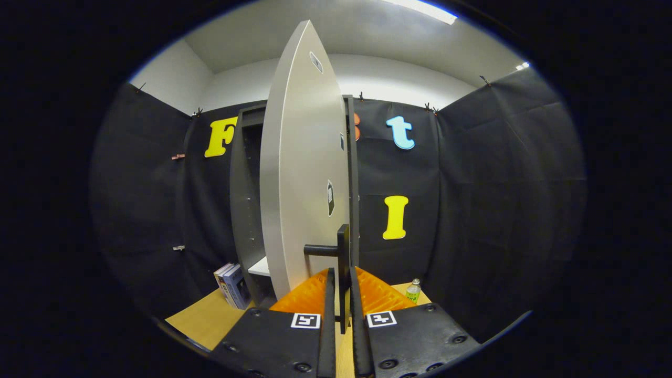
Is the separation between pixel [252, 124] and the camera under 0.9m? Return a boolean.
true
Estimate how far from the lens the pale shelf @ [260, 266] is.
0.487m
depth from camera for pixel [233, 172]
0.450m
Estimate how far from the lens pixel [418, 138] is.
0.985m
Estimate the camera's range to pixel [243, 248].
0.459m
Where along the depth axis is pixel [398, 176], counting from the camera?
0.970m
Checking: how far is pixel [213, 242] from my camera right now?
0.795m
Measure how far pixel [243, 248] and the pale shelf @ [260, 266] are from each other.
0.097m
